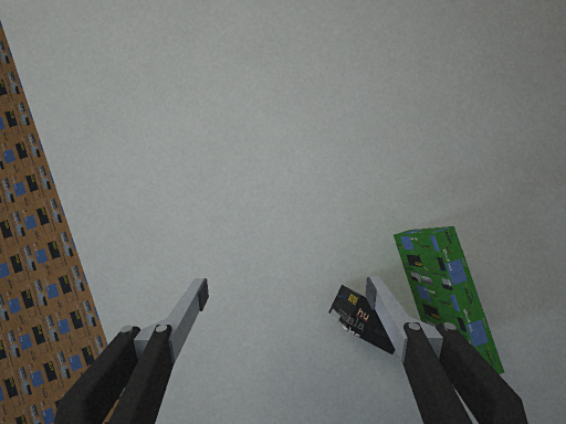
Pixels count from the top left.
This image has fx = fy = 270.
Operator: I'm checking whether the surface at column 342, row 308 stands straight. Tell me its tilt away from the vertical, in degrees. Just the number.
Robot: 0
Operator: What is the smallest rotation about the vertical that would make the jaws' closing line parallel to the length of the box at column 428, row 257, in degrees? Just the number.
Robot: 75
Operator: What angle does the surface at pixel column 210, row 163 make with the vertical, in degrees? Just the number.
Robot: 90
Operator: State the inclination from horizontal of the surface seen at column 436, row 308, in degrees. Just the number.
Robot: 90
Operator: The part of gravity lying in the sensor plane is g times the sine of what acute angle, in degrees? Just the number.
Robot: 7
